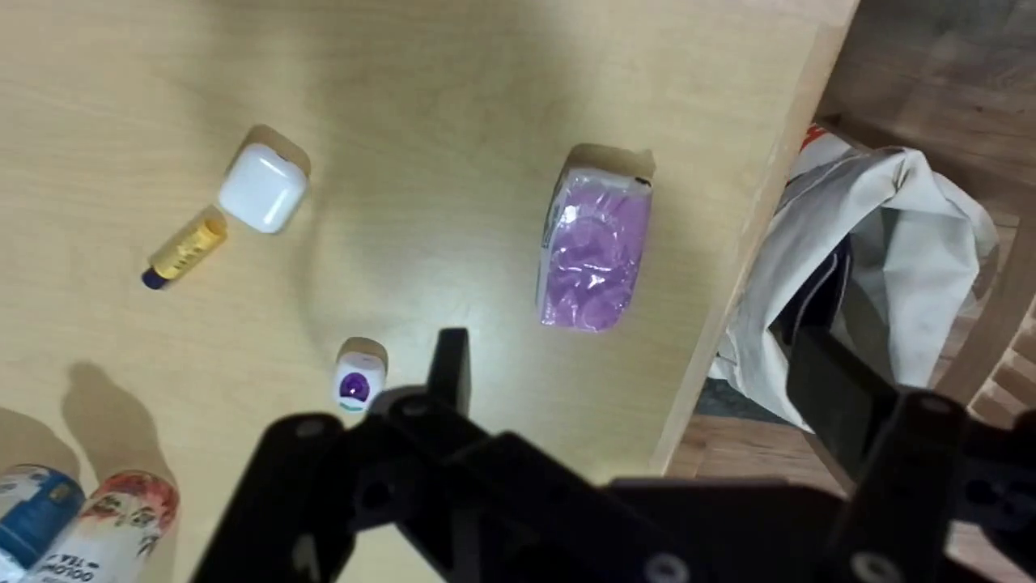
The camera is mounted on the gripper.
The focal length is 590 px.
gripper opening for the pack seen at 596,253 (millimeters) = 65
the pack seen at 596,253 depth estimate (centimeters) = 39.6
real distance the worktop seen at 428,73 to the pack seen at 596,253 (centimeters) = 15.7
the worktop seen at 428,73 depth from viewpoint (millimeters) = 367
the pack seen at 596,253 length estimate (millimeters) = 114
